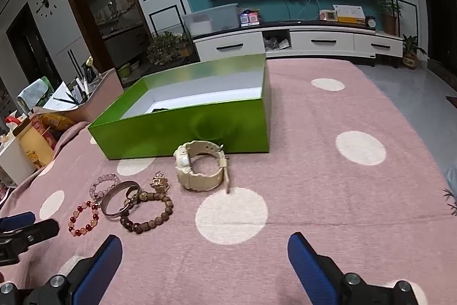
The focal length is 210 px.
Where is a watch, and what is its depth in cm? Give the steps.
Position in the image: (198, 182)
Opposite edges: (175, 166), (227, 166)
Apparent size = 227 - 175 = 52 px
Actual size ~ 5.6 cm
Distance = focal length * actual size / apparent size = 210 * 5.6 / 52 = 22.6 cm
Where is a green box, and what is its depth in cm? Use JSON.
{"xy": [227, 93], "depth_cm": 40.4}
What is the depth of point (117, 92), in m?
0.605
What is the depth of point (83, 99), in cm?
52.4
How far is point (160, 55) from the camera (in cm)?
180.9
